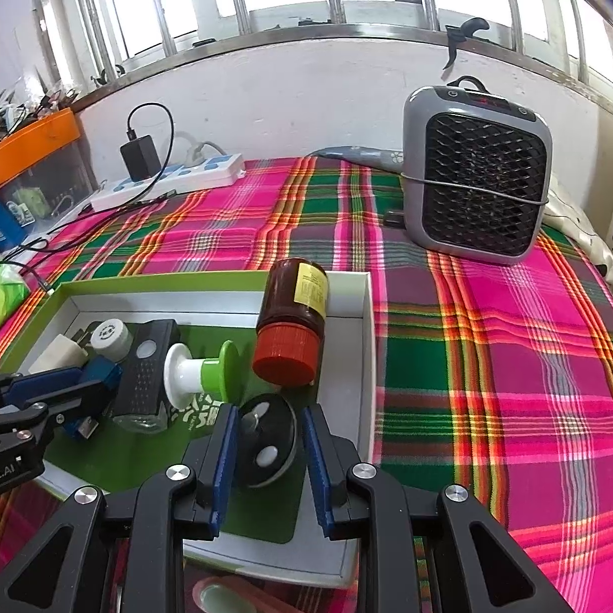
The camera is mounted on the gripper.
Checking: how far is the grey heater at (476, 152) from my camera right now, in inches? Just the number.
5.4
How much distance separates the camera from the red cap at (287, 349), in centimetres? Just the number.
12.0
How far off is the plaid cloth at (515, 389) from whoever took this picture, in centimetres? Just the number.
12.9
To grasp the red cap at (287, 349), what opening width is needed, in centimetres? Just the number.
2.6
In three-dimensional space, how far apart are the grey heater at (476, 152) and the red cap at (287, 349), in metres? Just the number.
0.179
